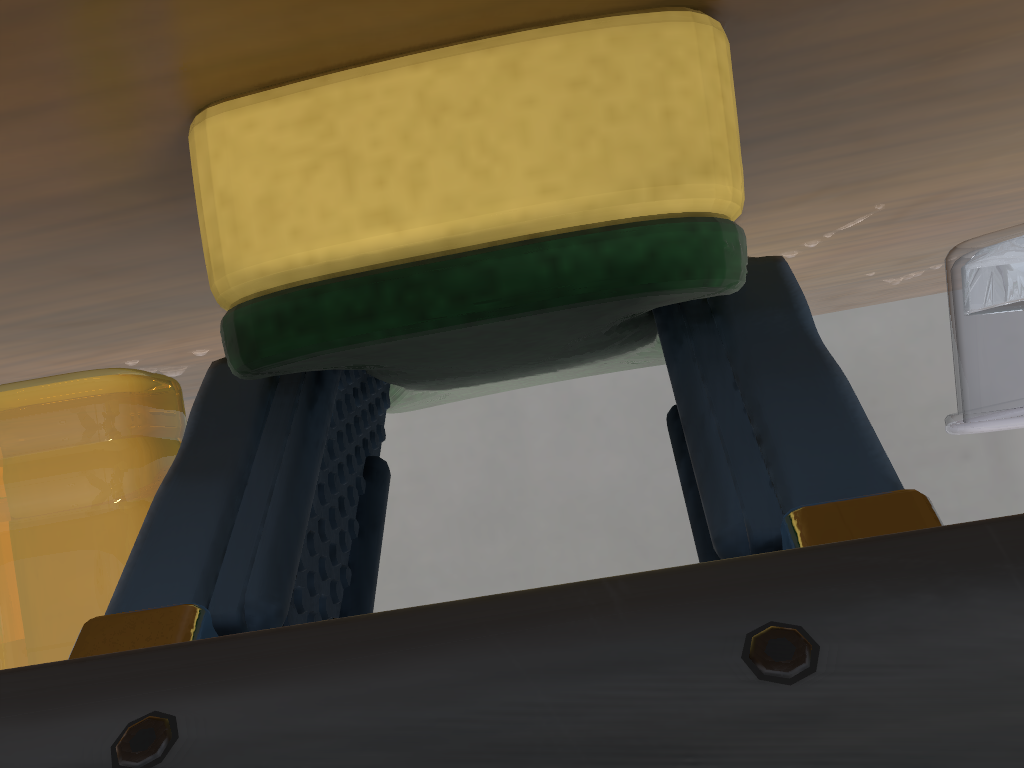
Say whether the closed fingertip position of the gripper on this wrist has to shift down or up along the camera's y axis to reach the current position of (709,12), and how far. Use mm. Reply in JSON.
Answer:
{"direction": "up", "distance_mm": 25}

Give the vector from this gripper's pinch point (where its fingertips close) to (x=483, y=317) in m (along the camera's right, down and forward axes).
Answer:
(-0.002, 0.009, -0.055)

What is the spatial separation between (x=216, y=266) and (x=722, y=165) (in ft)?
0.183

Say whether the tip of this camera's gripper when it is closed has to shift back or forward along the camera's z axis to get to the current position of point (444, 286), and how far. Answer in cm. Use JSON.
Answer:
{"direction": "back", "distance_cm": 5.5}

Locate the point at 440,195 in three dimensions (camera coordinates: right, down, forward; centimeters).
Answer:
(-0.7, -2.0, 9.9)

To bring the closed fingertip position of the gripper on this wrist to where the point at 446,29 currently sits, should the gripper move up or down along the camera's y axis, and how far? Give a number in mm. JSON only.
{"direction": "up", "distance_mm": 21}

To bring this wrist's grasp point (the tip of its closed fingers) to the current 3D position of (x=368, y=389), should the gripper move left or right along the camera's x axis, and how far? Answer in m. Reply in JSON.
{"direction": "left", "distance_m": 0.021}

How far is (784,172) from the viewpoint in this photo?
0.605 ft

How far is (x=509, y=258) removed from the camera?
9.7 centimetres

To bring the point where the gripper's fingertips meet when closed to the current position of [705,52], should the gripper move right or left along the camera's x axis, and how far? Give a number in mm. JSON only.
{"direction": "right", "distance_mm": 21}

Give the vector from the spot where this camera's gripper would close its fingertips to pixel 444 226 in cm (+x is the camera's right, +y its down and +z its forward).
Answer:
(-0.6, 0.0, -5.4)

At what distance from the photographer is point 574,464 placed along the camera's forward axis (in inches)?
23.77

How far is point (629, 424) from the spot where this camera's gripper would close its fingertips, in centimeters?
45.6

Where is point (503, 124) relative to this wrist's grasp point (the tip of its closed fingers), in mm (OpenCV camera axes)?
(0, -11, -54)

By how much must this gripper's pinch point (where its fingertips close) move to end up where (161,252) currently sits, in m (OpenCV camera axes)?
(-0.060, -0.007, 0.012)

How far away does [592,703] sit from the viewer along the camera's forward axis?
6.0 centimetres

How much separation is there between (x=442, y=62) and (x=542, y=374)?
7.2 cm

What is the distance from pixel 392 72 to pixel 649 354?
0.081 metres

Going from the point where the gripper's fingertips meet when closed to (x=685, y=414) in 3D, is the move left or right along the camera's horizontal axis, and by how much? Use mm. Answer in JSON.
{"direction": "right", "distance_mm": 19}

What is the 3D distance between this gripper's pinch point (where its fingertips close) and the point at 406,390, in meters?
0.029
